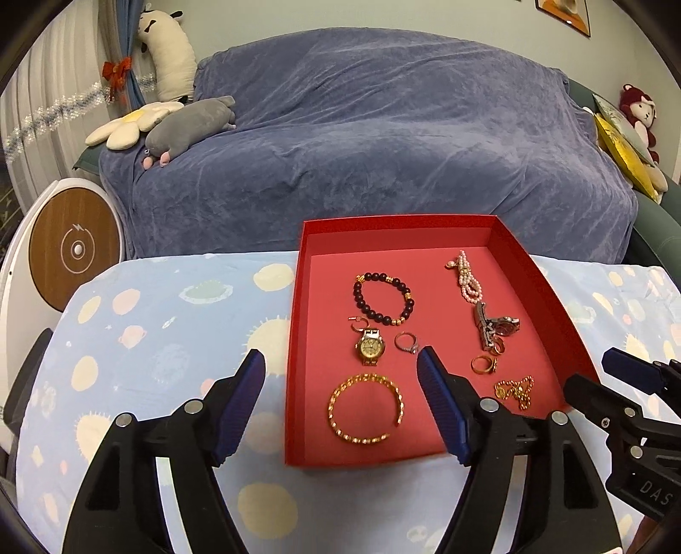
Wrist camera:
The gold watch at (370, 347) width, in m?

0.023 m.

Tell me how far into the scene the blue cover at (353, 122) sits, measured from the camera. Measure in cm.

82.5 cm.

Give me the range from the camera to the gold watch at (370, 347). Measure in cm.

20.6 cm.

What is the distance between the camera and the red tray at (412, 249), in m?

0.315 m.

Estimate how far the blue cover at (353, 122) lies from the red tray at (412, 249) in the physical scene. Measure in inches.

29.6 in.

